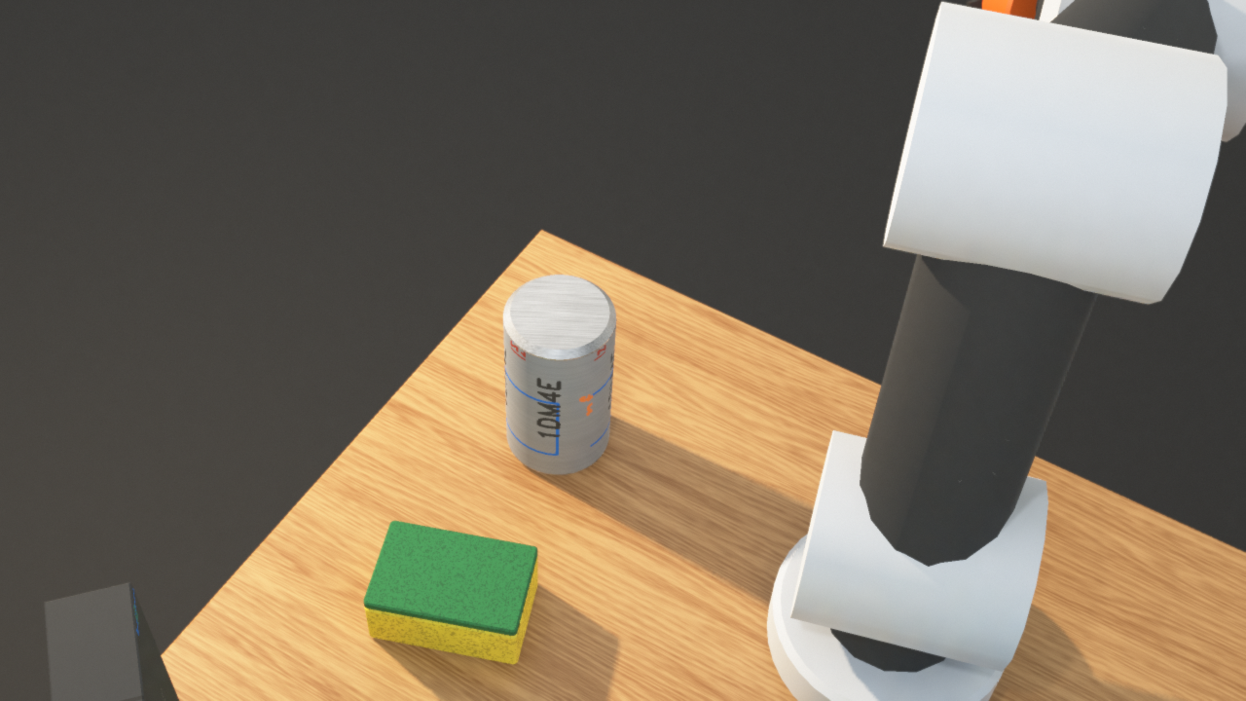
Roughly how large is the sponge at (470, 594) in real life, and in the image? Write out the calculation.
Actual size ≈ 9.2 cm
Opposite edges: (372, 576), (530, 606)
Size in the image = √((530 − 372)² + (606 − 576)²) = 161 px
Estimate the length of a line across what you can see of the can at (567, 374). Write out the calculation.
Actual size ≈ 6.3 cm
Opposite edges: (505, 374), (612, 374)
Size in the image = 612 − 505 = 107 px
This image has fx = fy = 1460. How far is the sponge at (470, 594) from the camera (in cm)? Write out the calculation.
Depth = focal length × actual size / size in the image = 1460 × 9.2 / 161 = 83.4 cm
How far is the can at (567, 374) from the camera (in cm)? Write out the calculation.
Depth = focal length × actual size / size in the image = 1460 × 6.3 / 107 = 86.0 cm
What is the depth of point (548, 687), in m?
0.831
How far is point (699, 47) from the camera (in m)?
2.435
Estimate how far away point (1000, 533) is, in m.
0.732
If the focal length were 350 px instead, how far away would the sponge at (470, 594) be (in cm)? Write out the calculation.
Depth = focal length × actual size / size in the image = 350 × 9.2 / 161 = 20.0 cm
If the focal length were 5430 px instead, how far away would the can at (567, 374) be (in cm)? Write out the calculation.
Depth = focal length × actual size / size in the image = 5430 × 6.3 / 107 = 319.7 cm
